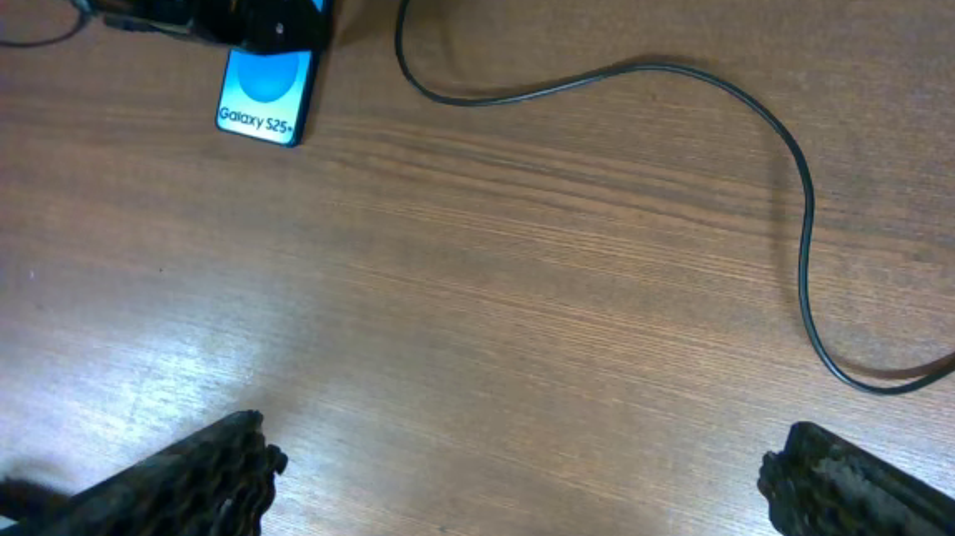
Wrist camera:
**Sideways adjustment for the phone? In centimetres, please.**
Left by 19.7 centimeters

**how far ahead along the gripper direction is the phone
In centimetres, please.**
Approx. 33.2 centimeters

